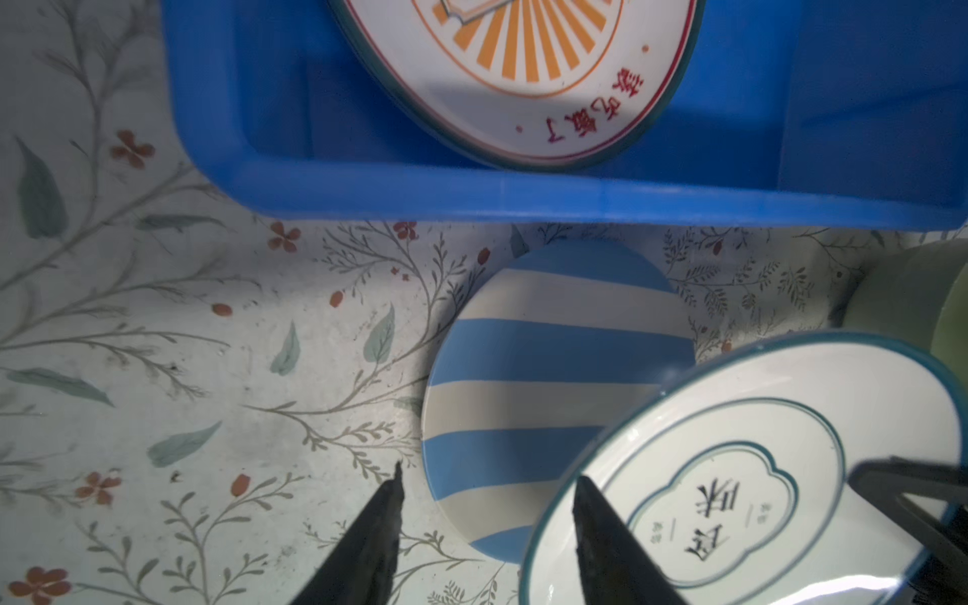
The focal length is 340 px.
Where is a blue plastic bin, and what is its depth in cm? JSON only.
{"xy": [811, 127], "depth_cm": 24.8}
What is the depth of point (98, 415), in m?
0.149
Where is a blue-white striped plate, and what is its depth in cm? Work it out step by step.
Position in the image: (569, 335)
Edge pixels: (434, 498), (646, 260)
Size in pixels = sqrt((646 - 434)**2 + (498 - 260)**2) = 319 px
Actual size ~ 18.9 cm
Depth = focal length * actual size / size in pixels = 340 * 18.9 / 319 = 20.1 cm
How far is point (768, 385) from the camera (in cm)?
13.2
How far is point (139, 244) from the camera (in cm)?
14.5
